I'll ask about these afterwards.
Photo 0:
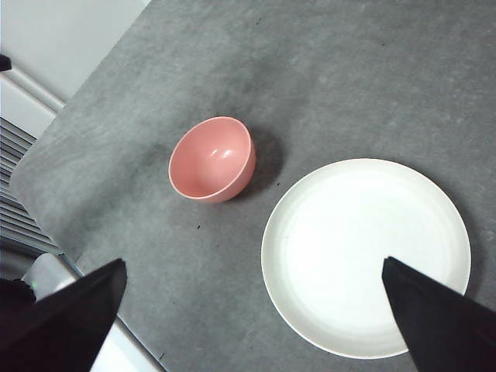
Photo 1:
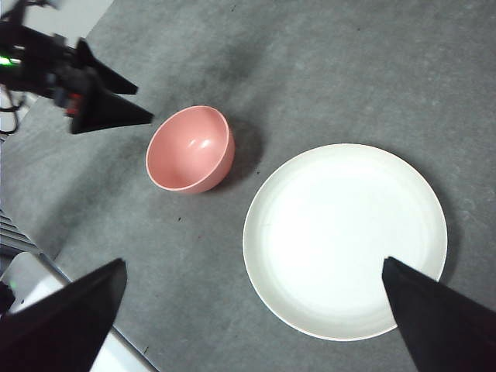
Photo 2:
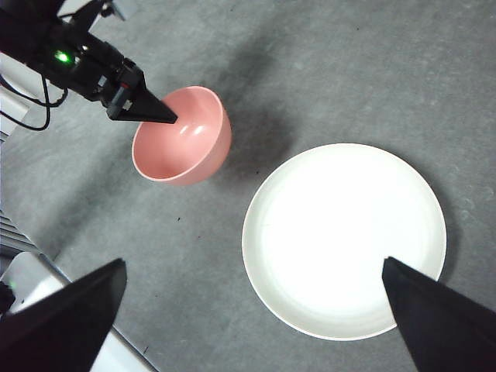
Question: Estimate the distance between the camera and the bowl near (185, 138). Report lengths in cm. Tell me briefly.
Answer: Around 46.3 cm.

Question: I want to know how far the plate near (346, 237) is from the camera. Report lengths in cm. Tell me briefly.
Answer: 36.6 cm or so.

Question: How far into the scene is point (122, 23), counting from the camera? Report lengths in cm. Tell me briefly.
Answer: Maybe 71.8 cm.

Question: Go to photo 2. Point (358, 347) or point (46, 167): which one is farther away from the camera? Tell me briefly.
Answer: point (46, 167)

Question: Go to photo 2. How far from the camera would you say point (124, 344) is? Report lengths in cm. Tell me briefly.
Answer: Maybe 42.0 cm.

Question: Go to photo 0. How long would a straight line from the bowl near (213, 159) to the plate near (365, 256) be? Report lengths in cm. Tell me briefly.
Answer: About 24.5 cm, straight-line.

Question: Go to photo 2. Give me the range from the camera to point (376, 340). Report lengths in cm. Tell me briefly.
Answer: Close to 32.3 cm.

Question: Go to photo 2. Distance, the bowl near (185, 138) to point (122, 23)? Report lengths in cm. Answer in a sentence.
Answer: It comes to 41.3 cm.

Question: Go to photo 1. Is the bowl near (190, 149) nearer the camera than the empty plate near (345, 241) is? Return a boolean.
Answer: false

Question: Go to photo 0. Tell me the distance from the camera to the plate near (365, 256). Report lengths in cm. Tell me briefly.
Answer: About 36.3 cm from the camera.

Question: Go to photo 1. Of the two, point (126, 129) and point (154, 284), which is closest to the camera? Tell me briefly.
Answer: Point (154, 284), I think.

